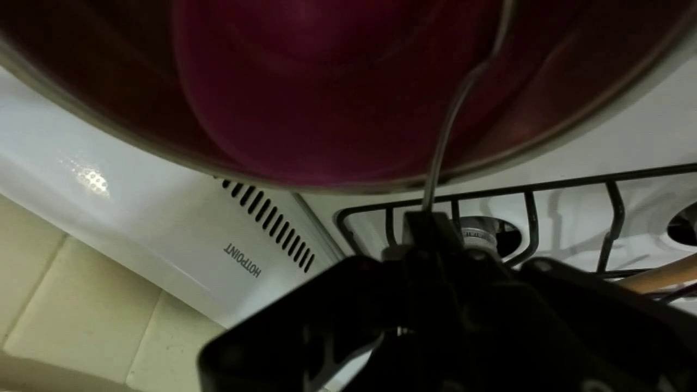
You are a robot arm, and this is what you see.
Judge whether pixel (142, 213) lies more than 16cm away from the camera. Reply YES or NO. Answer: YES.
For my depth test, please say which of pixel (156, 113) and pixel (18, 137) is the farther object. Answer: That would be pixel (18, 137).
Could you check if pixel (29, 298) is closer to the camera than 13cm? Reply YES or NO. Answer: NO.
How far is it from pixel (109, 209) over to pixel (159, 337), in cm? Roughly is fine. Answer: Somewhere around 13cm.
